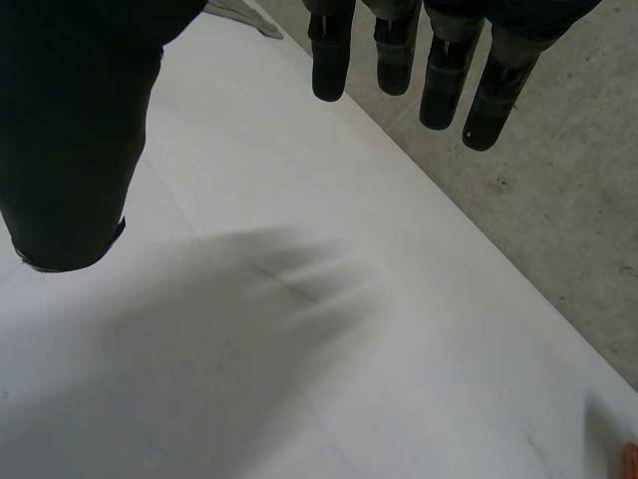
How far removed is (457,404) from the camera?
0.253m

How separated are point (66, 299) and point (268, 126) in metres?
0.275

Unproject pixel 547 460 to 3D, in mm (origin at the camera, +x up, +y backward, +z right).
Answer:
(-157, -272, 162)

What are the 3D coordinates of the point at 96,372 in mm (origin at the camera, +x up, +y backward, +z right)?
(-48, -137, -77)

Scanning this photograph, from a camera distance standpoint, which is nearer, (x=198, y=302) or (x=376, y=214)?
(x=198, y=302)

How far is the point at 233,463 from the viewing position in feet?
0.470

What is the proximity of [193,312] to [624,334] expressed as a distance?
62.9cm

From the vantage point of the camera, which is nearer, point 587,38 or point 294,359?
point 294,359

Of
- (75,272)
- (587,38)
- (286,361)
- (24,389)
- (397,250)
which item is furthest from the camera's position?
(587,38)

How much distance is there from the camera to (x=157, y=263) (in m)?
0.186

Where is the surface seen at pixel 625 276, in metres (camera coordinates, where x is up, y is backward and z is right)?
(-0.057, -0.546, 0.435)

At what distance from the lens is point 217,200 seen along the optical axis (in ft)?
0.821

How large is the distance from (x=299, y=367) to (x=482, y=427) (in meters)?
0.143

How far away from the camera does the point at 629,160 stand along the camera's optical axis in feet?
1.741

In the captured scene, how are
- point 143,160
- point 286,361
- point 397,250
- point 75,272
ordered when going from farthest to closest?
point 397,250
point 143,160
point 286,361
point 75,272

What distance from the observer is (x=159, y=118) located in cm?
27.5

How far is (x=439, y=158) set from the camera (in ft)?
2.220

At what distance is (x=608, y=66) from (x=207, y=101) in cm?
54.3

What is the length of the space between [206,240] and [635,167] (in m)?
0.591

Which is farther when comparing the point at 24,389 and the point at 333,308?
the point at 333,308

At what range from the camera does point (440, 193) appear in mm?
658

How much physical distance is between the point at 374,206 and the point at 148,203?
0.815ft

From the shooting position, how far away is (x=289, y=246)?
0.261 metres
